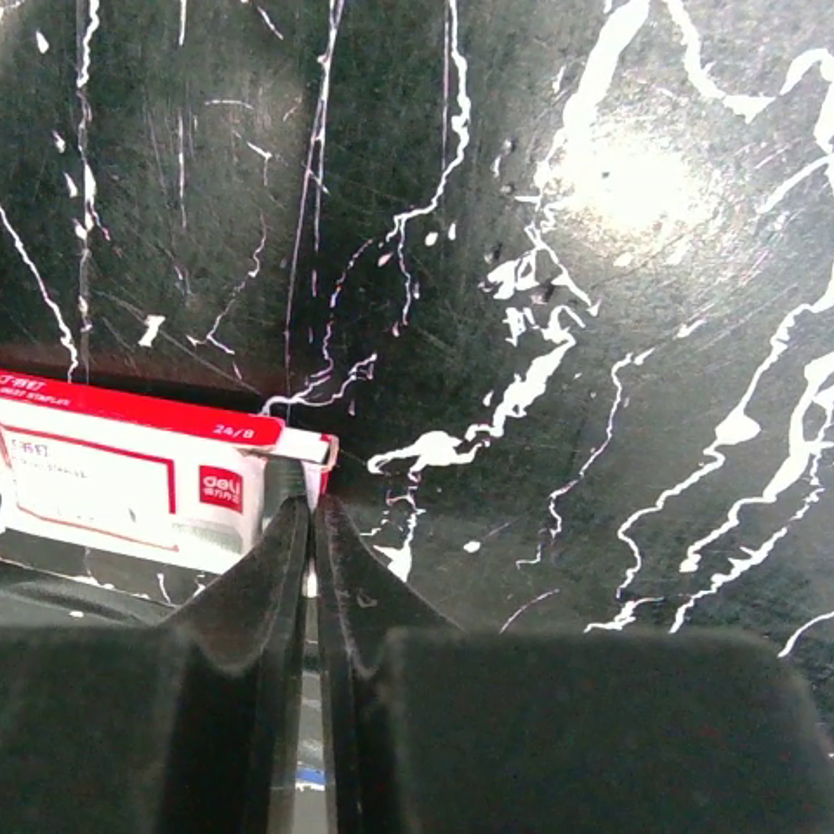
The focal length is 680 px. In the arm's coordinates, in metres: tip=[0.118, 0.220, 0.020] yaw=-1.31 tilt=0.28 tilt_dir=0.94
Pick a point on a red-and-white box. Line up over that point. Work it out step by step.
Red-and-white box: at (153, 478)
Going straight down, the gripper lands at: (312, 514)
Gap right in the image ≈ -0.033 m
Gap up in the image ≈ 0.009 m
Image right, in the arm's axes = (cos(yaw), sin(yaw)) = (cos(-1.31), sin(-1.31)) = (0.258, -0.966)
Image up, in the arm's axes = (-sin(yaw), cos(yaw)) = (0.966, 0.258)
Move = gap right × image right + gap up × image up = -0.033 × (0.258, -0.966) + 0.009 × (0.966, 0.258) = (0.000, 0.034) m
Target = tip + move = (0.118, 0.220) + (0.000, 0.034) = (0.118, 0.254) m
Length of the move = √(0.000² + 0.034²) = 0.034 m
Already lined up (within 0.02 m)? 0.034 ≥ 0.02, so no
